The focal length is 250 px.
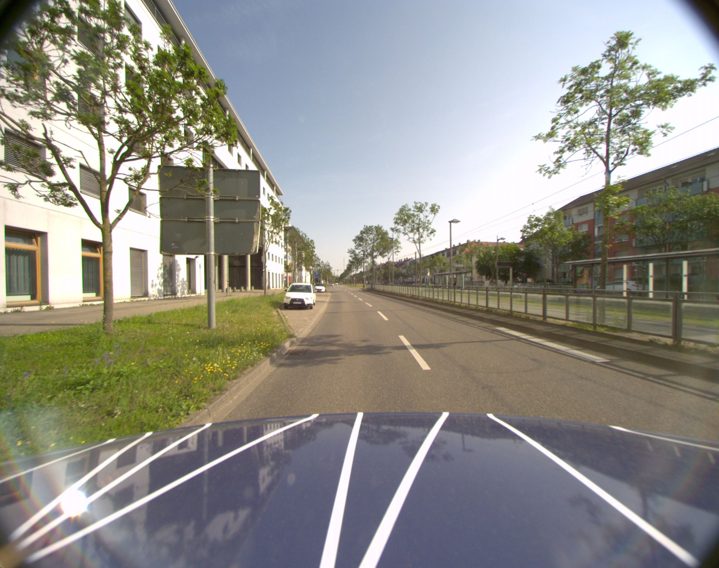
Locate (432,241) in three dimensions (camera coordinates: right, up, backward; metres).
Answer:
(5.83, 3.72, -20.72)

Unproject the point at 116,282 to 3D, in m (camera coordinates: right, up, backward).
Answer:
(-12.99, 0.22, -13.39)

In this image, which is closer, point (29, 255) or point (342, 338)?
point (342, 338)

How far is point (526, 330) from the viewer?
7.21 metres

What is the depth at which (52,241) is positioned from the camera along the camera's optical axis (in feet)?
34.2

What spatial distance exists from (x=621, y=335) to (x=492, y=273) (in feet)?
194

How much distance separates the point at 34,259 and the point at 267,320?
382 inches

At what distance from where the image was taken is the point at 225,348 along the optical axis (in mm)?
5422

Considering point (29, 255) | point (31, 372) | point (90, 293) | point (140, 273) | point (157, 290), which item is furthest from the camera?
point (157, 290)

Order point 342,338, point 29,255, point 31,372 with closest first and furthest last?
point 31,372, point 342,338, point 29,255

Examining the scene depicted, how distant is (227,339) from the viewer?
6605mm

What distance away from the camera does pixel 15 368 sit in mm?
3986

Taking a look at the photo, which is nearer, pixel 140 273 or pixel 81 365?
pixel 81 365

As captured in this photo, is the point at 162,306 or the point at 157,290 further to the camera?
the point at 157,290

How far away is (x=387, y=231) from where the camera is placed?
148 feet

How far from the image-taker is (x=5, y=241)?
913 cm

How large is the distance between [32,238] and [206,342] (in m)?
10.9

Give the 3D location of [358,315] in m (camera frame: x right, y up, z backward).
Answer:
(-0.13, -1.42, -12.56)

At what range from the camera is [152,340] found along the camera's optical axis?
5.96 metres

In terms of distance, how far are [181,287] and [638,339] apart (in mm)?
23648

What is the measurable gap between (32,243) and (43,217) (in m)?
1.14

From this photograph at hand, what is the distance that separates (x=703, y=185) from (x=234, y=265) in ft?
205

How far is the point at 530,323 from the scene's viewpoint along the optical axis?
304 inches
